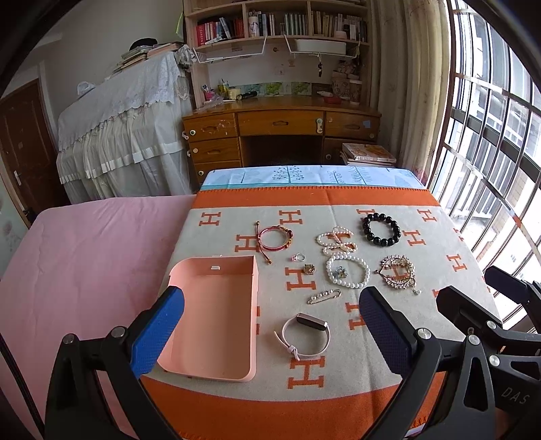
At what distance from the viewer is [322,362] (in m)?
0.23

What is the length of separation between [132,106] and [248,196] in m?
1.22

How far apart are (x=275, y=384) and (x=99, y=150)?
5.588 feet

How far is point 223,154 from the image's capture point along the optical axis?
1.22 meters

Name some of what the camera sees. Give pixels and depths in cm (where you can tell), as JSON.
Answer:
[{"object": "pearl bracelet", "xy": [347, 271]}, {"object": "black bead bracelet", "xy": [381, 229]}, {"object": "white wristband", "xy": [306, 333], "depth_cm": 25.9}, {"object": "pink tray", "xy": [212, 321], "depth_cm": 27.6}, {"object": "barred window", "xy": [490, 135]}, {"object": "gold ornament", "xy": [398, 272], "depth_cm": 31.0}]

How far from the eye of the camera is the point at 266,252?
36.9 centimetres

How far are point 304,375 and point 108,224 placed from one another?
2.800 ft

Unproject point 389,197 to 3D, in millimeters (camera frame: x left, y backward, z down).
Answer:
(-307, -464, -82)

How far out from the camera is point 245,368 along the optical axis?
0.23m

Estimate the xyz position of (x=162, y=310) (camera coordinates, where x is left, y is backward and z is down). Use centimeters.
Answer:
(5.1, -8.5, 3.9)

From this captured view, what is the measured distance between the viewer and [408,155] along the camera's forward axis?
2.415 feet

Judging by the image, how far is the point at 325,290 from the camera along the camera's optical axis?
0.992ft

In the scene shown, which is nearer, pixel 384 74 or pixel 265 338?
pixel 265 338

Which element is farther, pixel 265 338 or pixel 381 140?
pixel 381 140

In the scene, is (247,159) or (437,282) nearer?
(437,282)

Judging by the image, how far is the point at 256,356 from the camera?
24.0 cm

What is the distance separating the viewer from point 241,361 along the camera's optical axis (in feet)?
0.76

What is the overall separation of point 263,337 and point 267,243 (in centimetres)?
17.5
